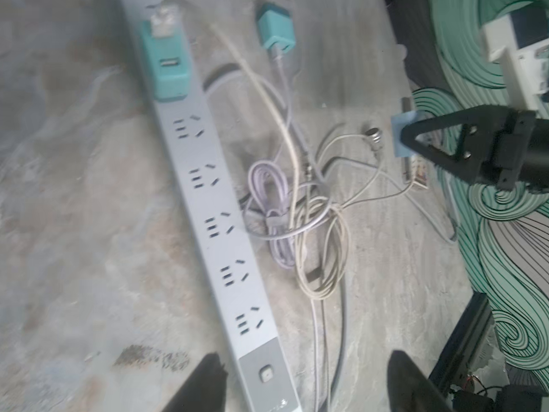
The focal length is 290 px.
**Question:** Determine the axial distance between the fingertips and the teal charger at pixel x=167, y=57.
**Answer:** About 0.164 meters, forward only.

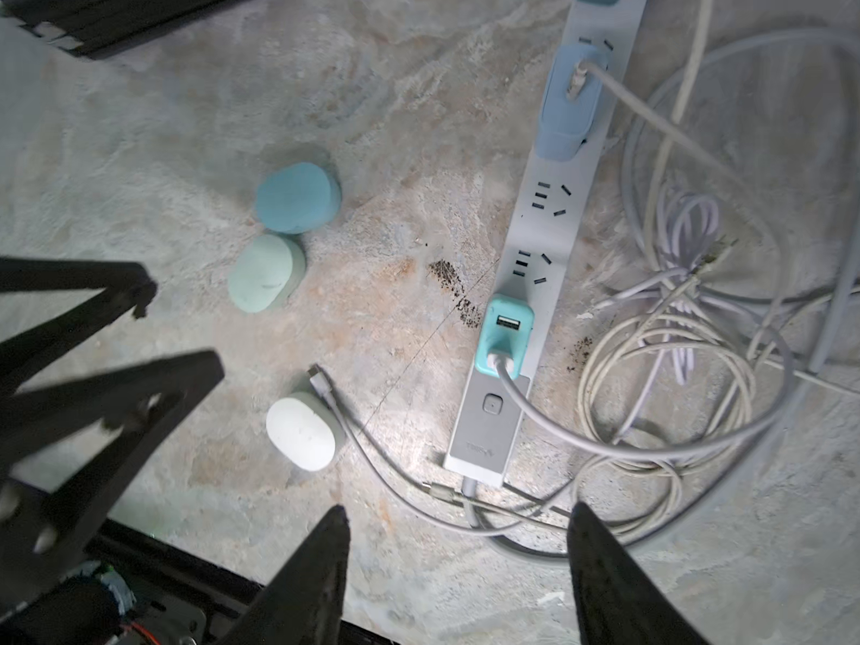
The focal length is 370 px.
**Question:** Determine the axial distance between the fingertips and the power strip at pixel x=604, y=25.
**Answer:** About 0.211 meters, forward only.

